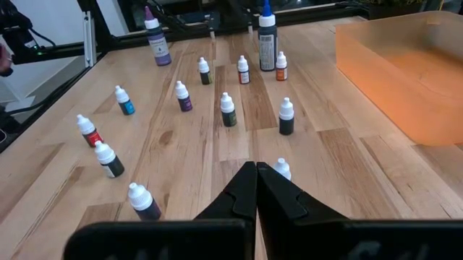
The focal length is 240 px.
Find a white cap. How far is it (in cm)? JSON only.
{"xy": [140, 197], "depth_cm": 20.2}
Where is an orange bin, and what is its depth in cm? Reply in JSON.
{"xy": [399, 53], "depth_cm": 42.1}
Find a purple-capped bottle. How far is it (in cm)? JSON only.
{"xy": [156, 39], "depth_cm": 50.7}
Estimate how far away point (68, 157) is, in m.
0.32
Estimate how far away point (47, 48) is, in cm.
65.4
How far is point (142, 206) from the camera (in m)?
0.20
